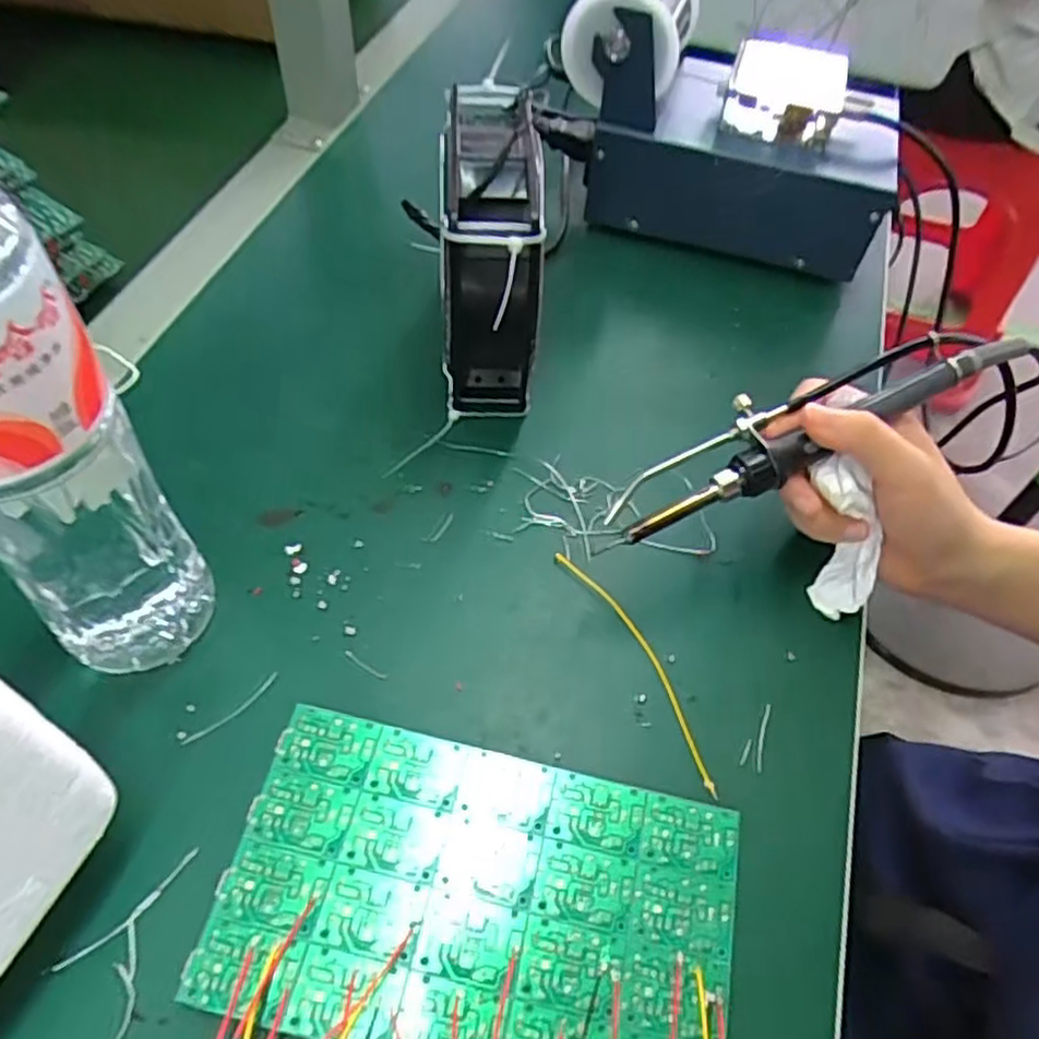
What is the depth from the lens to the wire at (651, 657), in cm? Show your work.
Opposite edges: (560, 552), (718, 794)
Real size across the line of sight ≈ 12.7 cm
Size in pixels = √((718 - 560)² + (794 - 552)²) = 289 px
Focal length ≈ 780 px
Distance from the camera = focal length · real size / size in pixels = 780 · 12.7 / 289 = 34.3 cm
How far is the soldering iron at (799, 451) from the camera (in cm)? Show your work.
Opposite edges: (665, 462), (1038, 383)
Real size across the line of sight ≈ 16.6 cm
Size in pixels = √((1038 - 665)² + (462 - 383)²) = 381 px
Distance from the camera = focal length · real size / size in pixels = 780 · 16.6 / 381 = 34.0 cm
